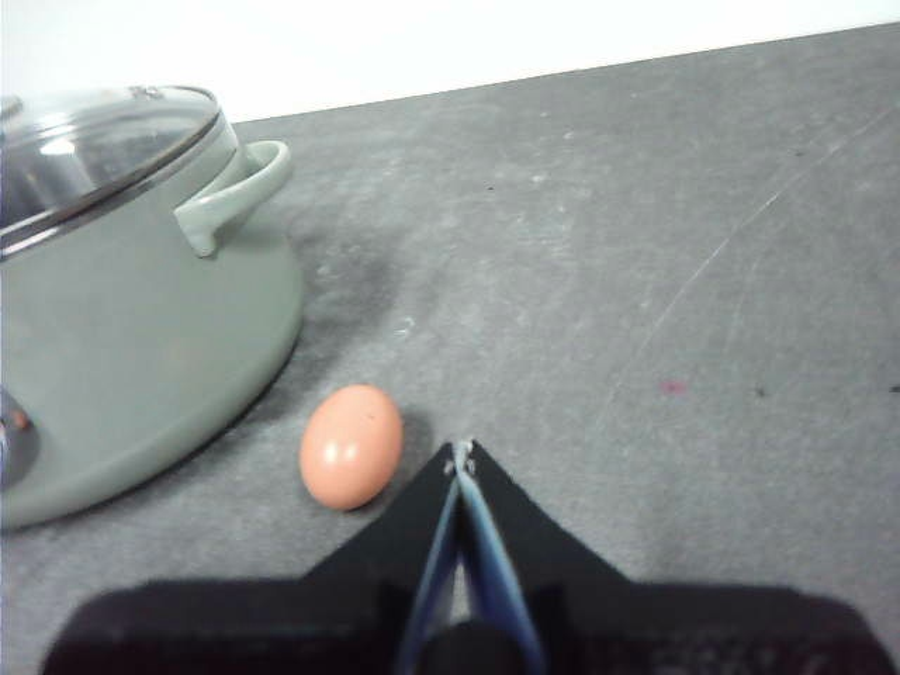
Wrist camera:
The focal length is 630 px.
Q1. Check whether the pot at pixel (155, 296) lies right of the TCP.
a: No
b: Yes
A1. a: No

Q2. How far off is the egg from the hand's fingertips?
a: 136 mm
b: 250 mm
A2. a: 136 mm

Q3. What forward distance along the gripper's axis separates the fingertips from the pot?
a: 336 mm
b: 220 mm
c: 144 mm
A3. c: 144 mm

